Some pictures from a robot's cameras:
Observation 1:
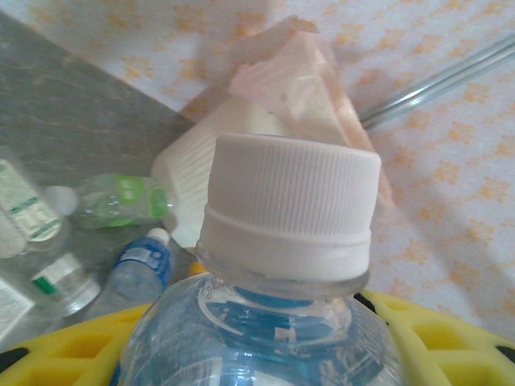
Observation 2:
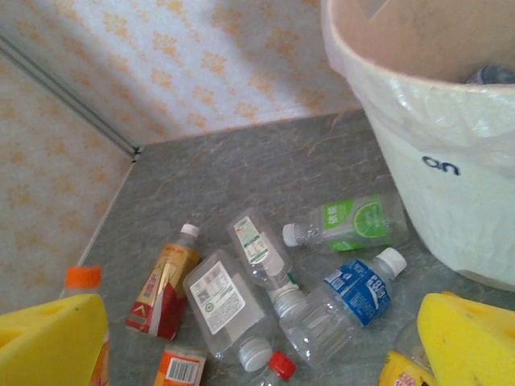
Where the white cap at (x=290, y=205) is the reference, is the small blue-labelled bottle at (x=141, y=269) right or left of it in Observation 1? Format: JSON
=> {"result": "left"}
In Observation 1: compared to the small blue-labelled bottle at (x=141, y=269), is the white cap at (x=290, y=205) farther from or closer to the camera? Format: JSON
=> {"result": "closer"}
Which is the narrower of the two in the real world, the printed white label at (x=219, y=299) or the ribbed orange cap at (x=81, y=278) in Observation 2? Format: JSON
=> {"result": "ribbed orange cap"}
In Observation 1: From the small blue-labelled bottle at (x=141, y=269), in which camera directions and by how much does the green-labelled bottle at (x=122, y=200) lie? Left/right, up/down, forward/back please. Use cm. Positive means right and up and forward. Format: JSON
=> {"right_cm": -3.0, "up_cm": 7.6, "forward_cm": 2.1}
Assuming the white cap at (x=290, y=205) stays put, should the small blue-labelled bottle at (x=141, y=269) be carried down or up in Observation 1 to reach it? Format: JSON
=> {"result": "up"}
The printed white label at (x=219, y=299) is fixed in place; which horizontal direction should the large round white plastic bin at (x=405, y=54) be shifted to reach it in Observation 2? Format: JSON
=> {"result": "left"}
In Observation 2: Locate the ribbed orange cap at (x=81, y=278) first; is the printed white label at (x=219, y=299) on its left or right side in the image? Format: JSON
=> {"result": "right"}
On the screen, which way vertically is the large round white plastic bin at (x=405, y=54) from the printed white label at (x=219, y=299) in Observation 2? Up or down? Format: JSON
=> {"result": "up"}
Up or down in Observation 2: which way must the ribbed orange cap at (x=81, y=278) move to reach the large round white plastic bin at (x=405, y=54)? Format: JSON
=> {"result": "up"}
